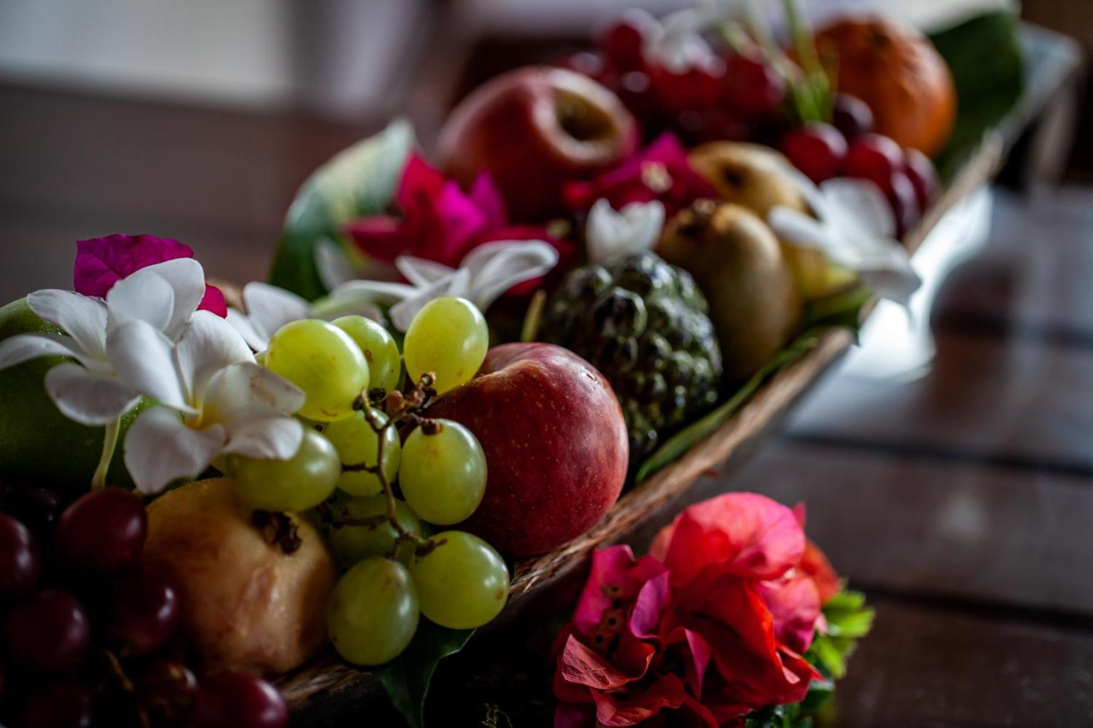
From the look of it, the surface at (926, 485) is 27.4 inches from the camera.
The direct distance between the red apple @ (540, 444) and the dark purple grape @ (141, 611) works out to 5.0 inches.
The distance between the camera and the dark purple grape @ (141, 611) comes out to 16.2 inches.
